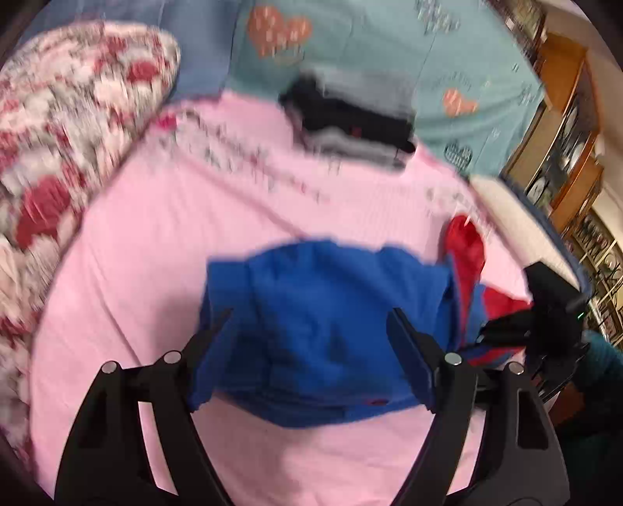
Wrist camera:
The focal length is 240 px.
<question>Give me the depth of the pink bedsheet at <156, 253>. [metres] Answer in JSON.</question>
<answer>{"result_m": 0.207}</answer>
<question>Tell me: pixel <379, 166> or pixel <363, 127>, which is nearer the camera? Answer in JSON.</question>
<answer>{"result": "pixel <363, 127>"}</answer>
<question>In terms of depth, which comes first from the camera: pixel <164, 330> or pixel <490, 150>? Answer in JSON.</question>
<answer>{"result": "pixel <164, 330>"}</answer>
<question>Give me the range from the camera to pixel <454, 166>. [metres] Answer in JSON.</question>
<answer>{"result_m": 0.746}</answer>
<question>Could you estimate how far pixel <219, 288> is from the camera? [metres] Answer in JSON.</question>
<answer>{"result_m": 0.169}</answer>
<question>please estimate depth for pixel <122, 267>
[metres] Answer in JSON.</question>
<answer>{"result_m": 0.181}</answer>
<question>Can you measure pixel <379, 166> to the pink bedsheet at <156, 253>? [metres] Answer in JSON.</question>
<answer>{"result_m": 0.432}</answer>
